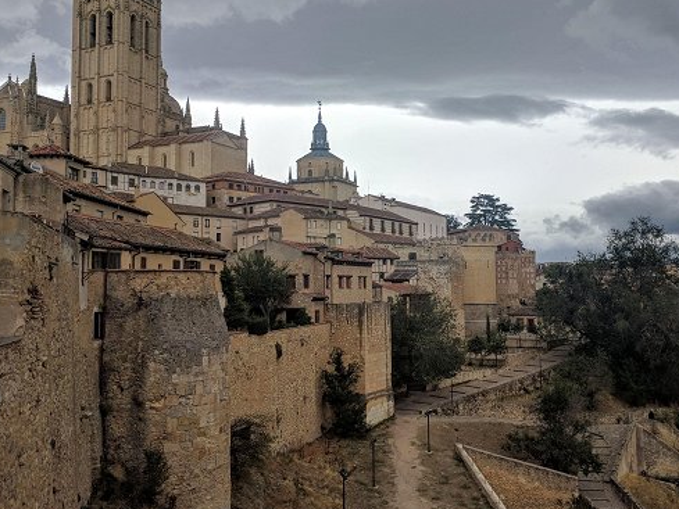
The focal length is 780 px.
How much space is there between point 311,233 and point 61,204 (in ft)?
137

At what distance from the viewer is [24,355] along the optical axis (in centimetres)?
1186

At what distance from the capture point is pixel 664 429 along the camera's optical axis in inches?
1709

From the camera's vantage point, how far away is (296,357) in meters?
30.6

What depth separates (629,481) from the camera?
115 feet

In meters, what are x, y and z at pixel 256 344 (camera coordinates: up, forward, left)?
(-3.11, 27.18, 2.86)

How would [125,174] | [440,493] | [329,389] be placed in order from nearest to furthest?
[440,493]
[329,389]
[125,174]

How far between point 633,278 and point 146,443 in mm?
44062

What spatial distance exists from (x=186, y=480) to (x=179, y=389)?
2.12 m

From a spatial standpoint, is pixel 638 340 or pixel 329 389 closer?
pixel 329 389

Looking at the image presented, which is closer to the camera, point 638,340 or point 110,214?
point 110,214

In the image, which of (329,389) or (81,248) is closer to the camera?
(81,248)

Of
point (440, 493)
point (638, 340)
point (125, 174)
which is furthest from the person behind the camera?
point (125, 174)

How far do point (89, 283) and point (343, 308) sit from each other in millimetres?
17886

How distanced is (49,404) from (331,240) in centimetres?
4167

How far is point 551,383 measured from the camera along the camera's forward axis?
46.0 m

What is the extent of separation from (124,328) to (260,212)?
50.0 metres

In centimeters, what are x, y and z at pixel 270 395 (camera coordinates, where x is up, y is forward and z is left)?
(-500, 2785, 244)

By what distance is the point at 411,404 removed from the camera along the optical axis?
41.2 m

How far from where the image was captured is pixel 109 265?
21.3 meters

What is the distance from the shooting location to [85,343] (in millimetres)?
17865

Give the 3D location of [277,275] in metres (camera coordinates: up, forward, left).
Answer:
(-0.87, 32.75, 2.59)

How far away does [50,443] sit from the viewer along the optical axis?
13.3 meters
